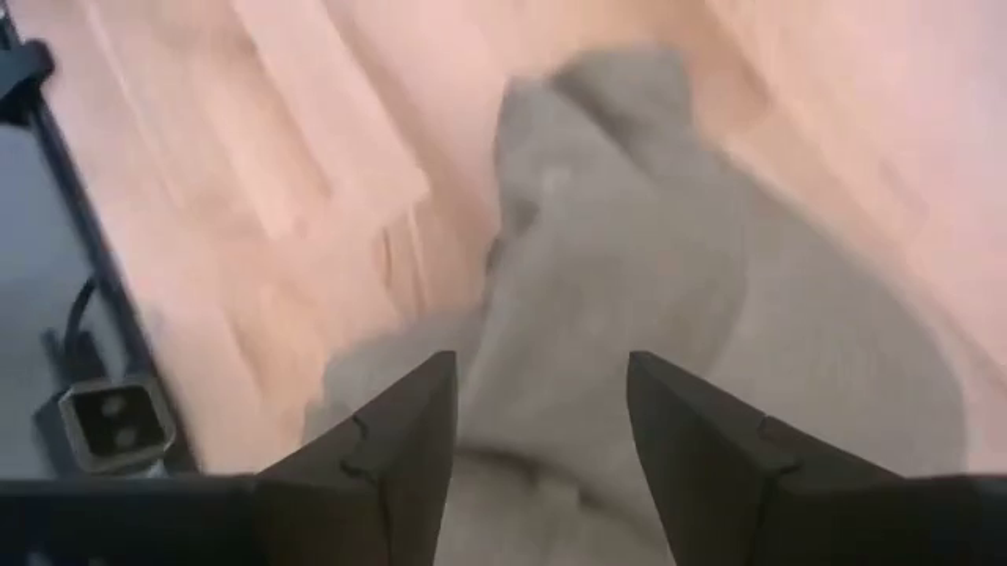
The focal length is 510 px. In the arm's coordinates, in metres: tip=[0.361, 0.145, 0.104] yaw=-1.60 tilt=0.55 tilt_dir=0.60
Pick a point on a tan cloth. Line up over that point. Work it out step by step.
Tan cloth: at (655, 258)
Going straight down, the gripper lands at: (591, 358)
Error right in the picture ≈ 0.019 m
Error up in the picture ≈ 0.032 m
Picture right, in the arm's axes = (cos(yaw), sin(yaw)) = (cos(-1.60), sin(-1.60)) = (-0.029, -1.000)
Picture up, in the arm's axes = (-sin(yaw), cos(yaw)) = (1.000, -0.029)
Move = error right · picture right + error up · picture up = 0.019 · (-0.029, -1.000) + 0.032 · (1.000, -0.029) = (0.031, -0.020) m
New position = tip + move = (0.361, 0.145) + (0.031, -0.020) = (0.392, 0.125) m
Length of the move = √(0.031² + (-0.020)²) = 0.037 m
Already lined up (within 0.02 m)? 0.037 ≥ 0.02, so no
